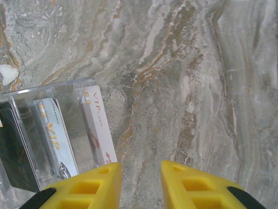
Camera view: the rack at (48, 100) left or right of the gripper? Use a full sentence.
The lateral correction needed for the rack at (48, 100) is to the left.

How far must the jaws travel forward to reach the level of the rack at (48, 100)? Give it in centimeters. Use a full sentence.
Measured along the approach axis, the fingertips are short of the rack at (48, 100) by 6.6 cm.

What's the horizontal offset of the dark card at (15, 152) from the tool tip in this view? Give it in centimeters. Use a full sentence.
The off-center distance of the dark card at (15, 152) from the gripper centerline is 11.9 cm left.

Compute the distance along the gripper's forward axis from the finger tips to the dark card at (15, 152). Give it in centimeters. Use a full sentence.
In the pointing direction, the distance still to close between the jaws and the dark card at (15, 152) is 5.7 cm.

